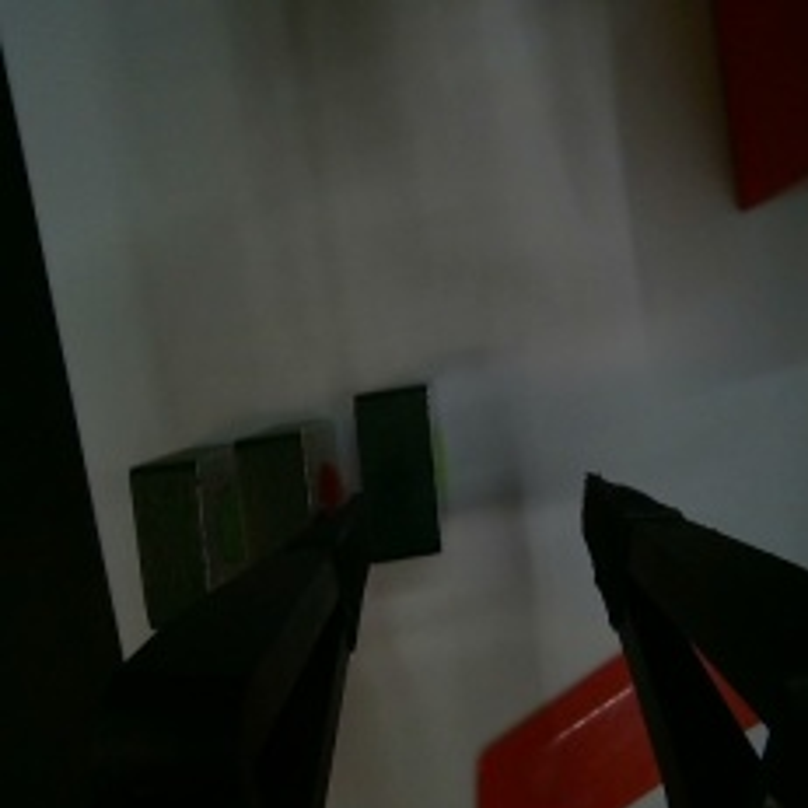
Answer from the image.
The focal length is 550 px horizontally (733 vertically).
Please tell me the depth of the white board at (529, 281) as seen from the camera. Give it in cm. I'd say 18.7 centimetres.
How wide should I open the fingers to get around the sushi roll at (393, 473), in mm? Just about 21 millimetres.
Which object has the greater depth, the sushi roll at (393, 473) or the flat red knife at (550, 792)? I think the flat red knife.
